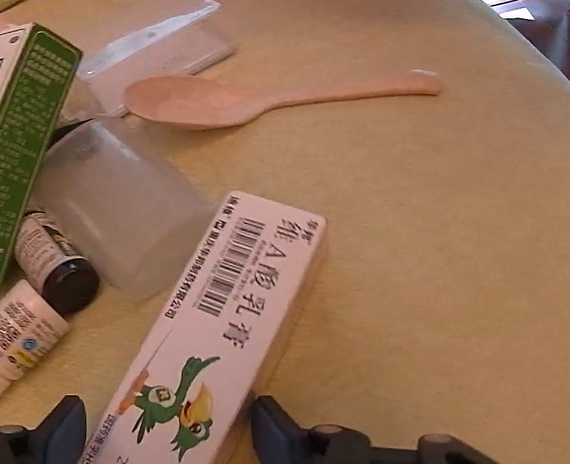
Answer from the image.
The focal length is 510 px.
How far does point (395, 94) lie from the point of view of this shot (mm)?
242 millimeters
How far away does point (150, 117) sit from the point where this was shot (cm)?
21.2 centimeters
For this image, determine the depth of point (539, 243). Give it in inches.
7.8 inches
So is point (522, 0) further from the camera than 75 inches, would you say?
no
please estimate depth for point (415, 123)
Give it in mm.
232 millimeters
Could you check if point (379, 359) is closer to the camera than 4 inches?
no
